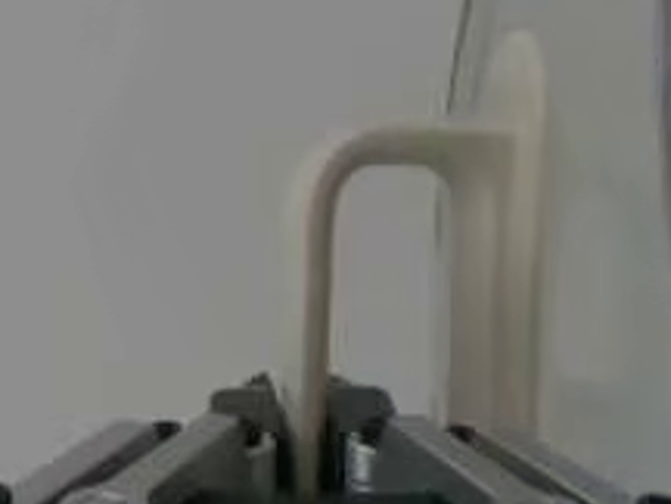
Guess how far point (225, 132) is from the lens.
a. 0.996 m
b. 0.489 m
b
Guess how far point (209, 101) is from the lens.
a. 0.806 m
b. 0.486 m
b
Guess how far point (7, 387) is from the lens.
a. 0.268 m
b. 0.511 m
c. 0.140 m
b
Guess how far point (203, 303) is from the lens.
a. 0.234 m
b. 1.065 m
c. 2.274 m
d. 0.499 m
d
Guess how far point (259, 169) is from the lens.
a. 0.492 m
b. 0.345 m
a
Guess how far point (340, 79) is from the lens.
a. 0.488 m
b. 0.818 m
a
